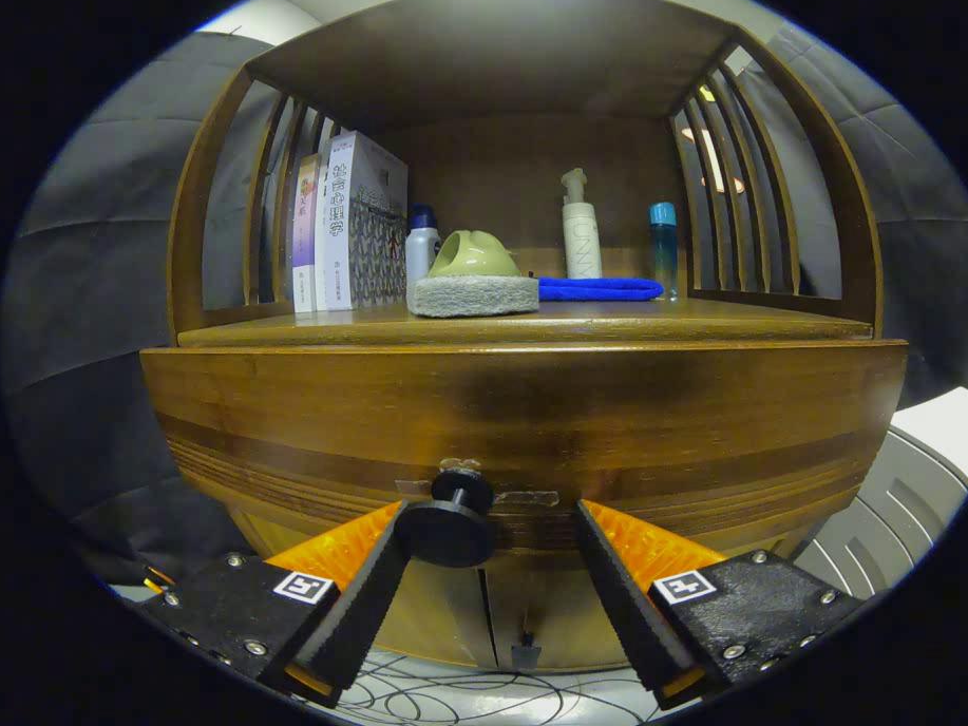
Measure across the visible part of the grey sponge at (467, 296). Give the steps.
Real span ≈ 7.1 cm
Edges: (413, 296), (538, 296)
Span in pixels = 538 - 413 = 125 px
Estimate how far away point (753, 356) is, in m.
0.128
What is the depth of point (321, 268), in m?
0.349
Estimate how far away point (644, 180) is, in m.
0.433
